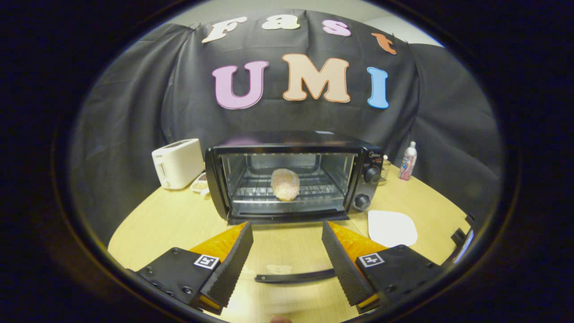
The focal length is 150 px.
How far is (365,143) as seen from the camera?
279 mm

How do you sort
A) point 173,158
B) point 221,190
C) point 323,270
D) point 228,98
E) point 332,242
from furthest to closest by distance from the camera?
point 228,98, point 173,158, point 221,190, point 323,270, point 332,242

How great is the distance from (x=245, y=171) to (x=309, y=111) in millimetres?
466

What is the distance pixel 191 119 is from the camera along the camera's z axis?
0.622 metres

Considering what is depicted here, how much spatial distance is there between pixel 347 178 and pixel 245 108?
595mm

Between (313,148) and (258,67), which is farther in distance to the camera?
(258,67)

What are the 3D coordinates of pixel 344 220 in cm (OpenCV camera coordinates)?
(12.2, 13.5, 29.4)

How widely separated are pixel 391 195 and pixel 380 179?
0.090m

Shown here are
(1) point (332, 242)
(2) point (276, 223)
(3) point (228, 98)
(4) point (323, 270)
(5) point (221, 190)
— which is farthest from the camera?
(3) point (228, 98)

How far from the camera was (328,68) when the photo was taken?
563 mm

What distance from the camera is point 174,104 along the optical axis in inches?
22.17

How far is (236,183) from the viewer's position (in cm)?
31.1

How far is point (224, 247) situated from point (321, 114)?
719mm

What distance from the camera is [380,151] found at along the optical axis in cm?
24.8

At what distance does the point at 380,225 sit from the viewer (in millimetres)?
272

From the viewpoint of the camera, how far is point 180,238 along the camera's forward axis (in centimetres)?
21.6

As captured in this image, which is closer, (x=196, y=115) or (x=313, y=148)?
(x=313, y=148)

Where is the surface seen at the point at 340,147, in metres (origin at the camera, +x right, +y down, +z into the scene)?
(0.086, -0.038, 0.238)

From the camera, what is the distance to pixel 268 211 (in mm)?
293

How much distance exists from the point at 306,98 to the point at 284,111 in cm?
13.1

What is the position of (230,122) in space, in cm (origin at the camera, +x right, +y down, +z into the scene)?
(-29.6, -25.6, 65.6)

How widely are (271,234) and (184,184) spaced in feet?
1.255

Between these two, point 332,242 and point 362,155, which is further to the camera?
point 362,155
